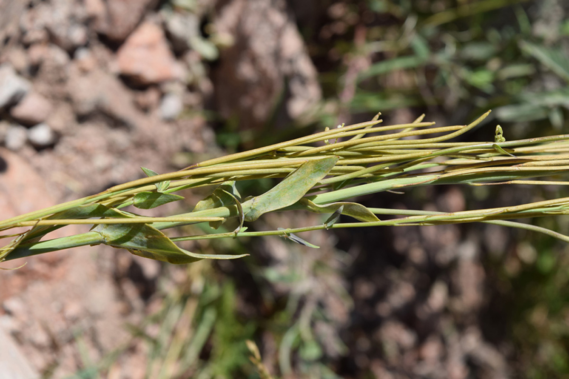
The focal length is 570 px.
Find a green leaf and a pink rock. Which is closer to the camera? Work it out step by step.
Green leaf: pixel (150, 243), depth ≈ 14.5 cm
Pink rock: pixel (148, 57), depth ≈ 27.5 cm
Depths: 14.5 < 27.5
Closer to the camera: green leaf
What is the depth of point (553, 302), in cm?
37.7
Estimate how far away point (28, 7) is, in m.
0.234
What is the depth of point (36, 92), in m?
0.247
